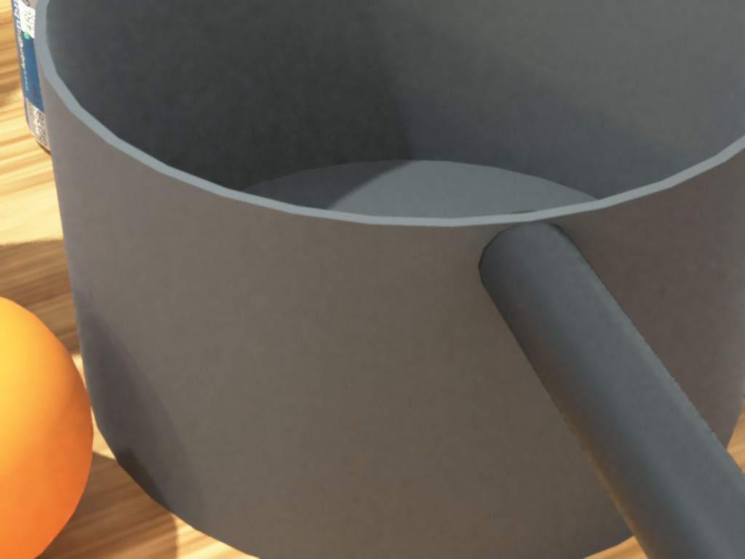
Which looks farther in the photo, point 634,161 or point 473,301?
point 634,161

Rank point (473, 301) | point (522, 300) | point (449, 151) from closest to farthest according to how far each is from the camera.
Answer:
1. point (522, 300)
2. point (473, 301)
3. point (449, 151)

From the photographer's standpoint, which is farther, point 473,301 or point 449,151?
point 449,151

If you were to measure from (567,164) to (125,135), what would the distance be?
147 mm

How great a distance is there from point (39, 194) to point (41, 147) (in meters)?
0.029

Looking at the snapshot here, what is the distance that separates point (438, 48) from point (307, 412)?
0.632 ft

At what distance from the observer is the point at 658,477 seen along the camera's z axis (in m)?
0.314

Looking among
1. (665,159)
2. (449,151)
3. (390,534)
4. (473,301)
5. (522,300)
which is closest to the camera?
(522,300)

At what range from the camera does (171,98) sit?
1.857 feet

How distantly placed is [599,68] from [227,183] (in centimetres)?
12.5

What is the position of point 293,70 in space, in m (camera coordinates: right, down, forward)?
(-0.025, -0.067, 0.592)

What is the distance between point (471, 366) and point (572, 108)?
0.187 meters

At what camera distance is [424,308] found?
41.4 centimetres

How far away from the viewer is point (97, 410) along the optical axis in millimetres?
512

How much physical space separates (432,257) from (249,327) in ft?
0.167

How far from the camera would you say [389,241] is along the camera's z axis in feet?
1.321

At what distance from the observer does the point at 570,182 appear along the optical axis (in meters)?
0.607

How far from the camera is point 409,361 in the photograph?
424mm

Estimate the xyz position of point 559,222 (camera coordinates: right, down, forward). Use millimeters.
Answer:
(41, -12, 404)

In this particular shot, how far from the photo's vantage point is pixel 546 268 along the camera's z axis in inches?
15.02

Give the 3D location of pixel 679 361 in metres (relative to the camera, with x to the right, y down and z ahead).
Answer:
(0.076, 0.020, 0.454)

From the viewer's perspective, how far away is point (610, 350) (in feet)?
1.146
